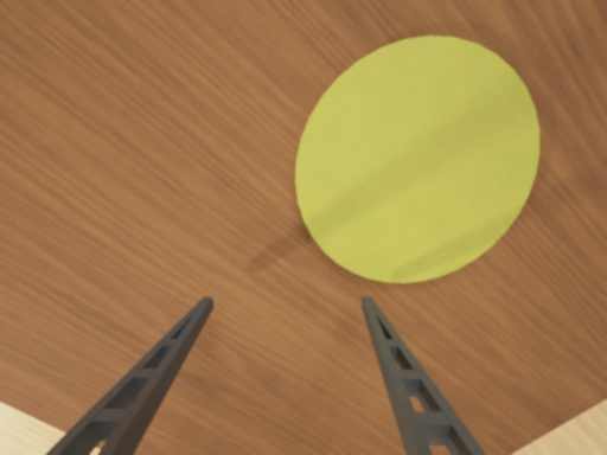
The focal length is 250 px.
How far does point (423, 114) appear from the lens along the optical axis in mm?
90

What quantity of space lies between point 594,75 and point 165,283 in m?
0.19

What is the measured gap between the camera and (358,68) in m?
0.09

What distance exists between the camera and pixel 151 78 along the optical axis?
9.1 cm

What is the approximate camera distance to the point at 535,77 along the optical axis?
0.09 meters

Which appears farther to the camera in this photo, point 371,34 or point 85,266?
point 85,266

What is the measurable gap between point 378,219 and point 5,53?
0.495 feet

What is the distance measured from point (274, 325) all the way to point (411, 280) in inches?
2.76

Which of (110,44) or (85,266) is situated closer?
(110,44)

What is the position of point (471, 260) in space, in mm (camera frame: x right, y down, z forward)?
(74, 14, 109)

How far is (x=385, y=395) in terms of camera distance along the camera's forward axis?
0.14 metres

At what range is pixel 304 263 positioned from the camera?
114 mm

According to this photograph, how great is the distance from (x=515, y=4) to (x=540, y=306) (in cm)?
12.8

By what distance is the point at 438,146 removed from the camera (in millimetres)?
94

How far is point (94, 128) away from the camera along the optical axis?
96 mm

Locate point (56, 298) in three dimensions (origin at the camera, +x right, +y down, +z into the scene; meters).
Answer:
(-0.121, 0.034, 0.121)

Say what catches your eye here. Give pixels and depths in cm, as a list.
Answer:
- coaster (417, 159): 9.5 cm
